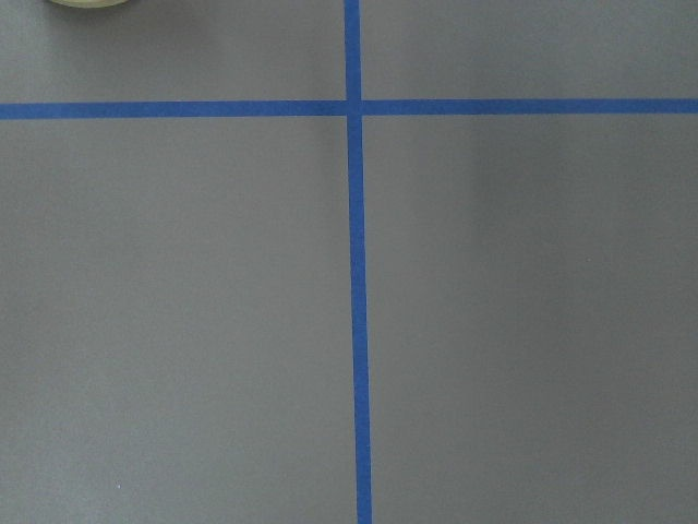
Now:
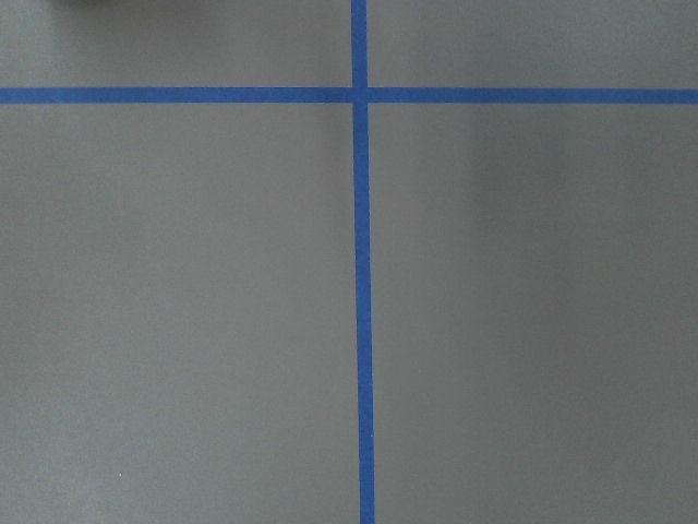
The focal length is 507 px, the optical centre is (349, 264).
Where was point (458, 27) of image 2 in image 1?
[450, 40]
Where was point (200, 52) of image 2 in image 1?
[195, 67]
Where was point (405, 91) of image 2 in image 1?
[398, 103]
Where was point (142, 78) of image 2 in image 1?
[138, 93]
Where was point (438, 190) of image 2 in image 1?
[433, 201]
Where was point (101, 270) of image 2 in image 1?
[99, 283]
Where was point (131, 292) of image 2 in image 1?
[129, 304]
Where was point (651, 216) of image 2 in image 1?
[644, 224]
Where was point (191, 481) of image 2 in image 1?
[189, 492]
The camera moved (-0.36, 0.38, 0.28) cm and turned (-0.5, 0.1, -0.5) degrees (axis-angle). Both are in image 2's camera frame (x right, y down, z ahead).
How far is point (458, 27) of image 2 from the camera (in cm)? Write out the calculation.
In image 1: (450, 40)
Lens distortion: small
Corrected for the turn = (450, 40) rotated by (0.5, -0.1, 0.5) degrees = (451, 36)
Disparity in y = 36 − 27 = 9 px, too small to triangulate
Depth by eye ≈ 33.0 cm
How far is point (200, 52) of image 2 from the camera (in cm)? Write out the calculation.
In image 1: (195, 67)
Lens distortion: small
Corrected for the turn = (195, 67) rotated by (0.5, -0.1, 0.5) degrees = (195, 60)
Disparity in y = 60 − 52 = 8 px, too small to triangulate
Depth by eye ≈ 32.0 cm
